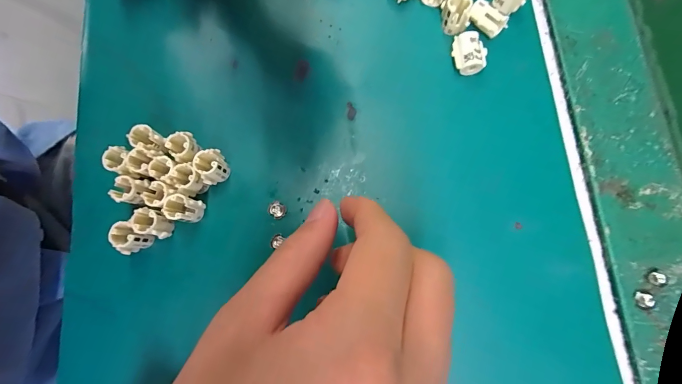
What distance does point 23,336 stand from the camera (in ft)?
0.929

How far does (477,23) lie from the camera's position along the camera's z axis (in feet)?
0.698

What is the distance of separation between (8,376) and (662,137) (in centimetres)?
47.7

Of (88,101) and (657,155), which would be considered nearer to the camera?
(657,155)

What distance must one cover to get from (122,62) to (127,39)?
0.053ft

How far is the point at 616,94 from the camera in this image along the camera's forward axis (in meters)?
0.206

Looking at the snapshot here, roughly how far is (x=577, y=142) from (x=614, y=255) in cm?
6.7

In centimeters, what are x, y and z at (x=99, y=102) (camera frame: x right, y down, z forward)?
(-16.3, -6.1, 23.5)

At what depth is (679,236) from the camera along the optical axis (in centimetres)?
18.8

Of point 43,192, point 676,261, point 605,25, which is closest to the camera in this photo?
point 676,261

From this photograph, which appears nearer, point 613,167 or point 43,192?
point 613,167

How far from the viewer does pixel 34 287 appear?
0.975ft

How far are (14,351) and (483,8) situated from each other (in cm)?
42.1

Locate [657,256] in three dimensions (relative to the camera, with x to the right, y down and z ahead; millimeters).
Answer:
(169, 34, 185)

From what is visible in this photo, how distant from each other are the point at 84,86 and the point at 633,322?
1.169 ft

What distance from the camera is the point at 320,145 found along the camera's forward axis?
0.823 ft

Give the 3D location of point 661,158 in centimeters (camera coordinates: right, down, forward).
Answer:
(18.2, -1.9, 19.7)

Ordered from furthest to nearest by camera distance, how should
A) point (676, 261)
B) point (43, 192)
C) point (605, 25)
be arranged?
point (43, 192)
point (605, 25)
point (676, 261)

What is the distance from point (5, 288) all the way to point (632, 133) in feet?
1.407

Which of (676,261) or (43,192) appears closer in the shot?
(676,261)

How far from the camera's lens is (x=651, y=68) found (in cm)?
21.0

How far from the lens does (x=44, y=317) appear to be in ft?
1.033

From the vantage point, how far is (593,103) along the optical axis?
0.679 ft
